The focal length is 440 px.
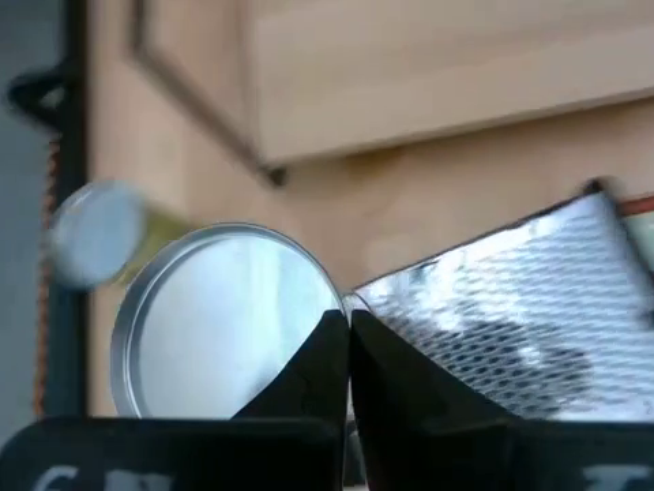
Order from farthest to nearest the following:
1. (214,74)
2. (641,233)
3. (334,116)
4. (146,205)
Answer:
(214,74) > (334,116) > (146,205) > (641,233)

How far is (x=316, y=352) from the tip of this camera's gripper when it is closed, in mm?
30

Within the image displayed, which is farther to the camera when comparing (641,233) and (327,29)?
(327,29)

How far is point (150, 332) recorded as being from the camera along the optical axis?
0.13 meters

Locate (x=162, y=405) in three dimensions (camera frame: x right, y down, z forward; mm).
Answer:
(-46, 45, 121)

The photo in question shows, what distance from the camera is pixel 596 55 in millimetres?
282

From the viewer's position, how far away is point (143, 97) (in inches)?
16.27

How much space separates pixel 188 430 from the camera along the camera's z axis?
3.4cm

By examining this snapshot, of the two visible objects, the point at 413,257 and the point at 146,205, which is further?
the point at 413,257

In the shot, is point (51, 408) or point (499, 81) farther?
point (51, 408)

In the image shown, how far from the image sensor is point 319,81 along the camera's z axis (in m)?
0.32

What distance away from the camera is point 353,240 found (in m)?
0.34

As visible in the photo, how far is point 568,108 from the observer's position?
283 millimetres

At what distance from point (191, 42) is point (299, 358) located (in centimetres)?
41.8

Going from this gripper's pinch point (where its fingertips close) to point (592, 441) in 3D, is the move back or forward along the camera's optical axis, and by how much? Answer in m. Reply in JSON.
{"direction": "back", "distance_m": 0.074}

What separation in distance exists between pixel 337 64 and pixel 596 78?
16.6 centimetres

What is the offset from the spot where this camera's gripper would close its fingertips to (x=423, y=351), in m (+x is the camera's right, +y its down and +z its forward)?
(0.049, 0.039, 0.138)

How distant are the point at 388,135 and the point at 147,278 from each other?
0.698 ft

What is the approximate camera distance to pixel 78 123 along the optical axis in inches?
16.18

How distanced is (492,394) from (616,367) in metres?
0.06

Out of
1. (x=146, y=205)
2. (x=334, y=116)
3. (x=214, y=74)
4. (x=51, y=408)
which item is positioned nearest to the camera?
(x=146, y=205)

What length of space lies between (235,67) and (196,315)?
331 millimetres

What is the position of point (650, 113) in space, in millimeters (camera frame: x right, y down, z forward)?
(219, -89, 310)

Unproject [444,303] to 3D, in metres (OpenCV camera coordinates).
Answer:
(0.065, 0.032, 0.249)

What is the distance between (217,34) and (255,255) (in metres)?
0.36

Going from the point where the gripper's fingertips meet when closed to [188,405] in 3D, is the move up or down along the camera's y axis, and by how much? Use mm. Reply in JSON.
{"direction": "down", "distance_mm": 24}

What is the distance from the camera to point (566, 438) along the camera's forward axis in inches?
1.41
